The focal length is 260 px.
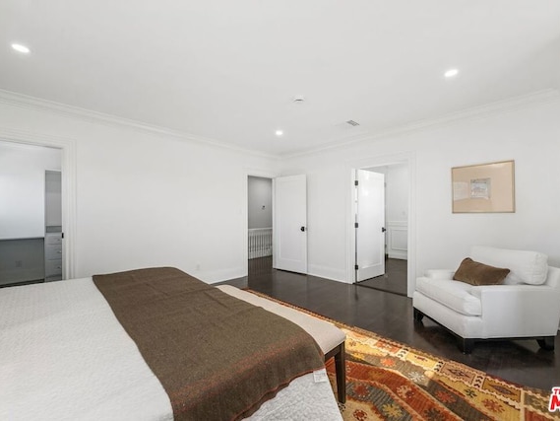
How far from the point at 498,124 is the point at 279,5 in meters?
3.06

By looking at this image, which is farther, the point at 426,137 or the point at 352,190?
the point at 352,190

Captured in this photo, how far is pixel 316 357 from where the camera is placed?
1318mm

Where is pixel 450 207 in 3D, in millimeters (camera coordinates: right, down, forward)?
(2309, -40, 3504)

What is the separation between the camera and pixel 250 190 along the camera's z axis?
7.90m

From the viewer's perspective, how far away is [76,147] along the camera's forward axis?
10.8 feet

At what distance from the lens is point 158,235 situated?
4023 millimetres

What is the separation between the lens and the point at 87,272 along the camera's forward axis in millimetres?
3388

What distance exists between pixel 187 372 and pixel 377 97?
3.07 metres

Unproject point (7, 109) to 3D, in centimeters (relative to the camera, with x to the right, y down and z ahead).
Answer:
(-303, -112, 291)

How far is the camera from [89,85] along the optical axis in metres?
2.65

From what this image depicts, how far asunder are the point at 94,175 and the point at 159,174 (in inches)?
33.0

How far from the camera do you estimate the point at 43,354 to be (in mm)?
1157

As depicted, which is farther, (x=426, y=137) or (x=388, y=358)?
(x=426, y=137)

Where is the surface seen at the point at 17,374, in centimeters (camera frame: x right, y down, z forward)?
(-102, 63, 101)

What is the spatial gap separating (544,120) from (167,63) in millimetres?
3967

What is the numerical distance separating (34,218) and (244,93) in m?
4.77

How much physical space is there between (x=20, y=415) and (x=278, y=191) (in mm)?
5167

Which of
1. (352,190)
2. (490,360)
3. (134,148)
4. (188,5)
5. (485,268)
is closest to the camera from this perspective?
(188,5)

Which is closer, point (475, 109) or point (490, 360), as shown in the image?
point (490, 360)

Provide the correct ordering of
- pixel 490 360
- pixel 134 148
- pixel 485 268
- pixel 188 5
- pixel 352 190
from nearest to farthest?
1. pixel 188 5
2. pixel 490 360
3. pixel 485 268
4. pixel 134 148
5. pixel 352 190

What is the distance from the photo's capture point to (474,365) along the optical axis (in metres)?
2.13

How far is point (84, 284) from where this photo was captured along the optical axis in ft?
7.62
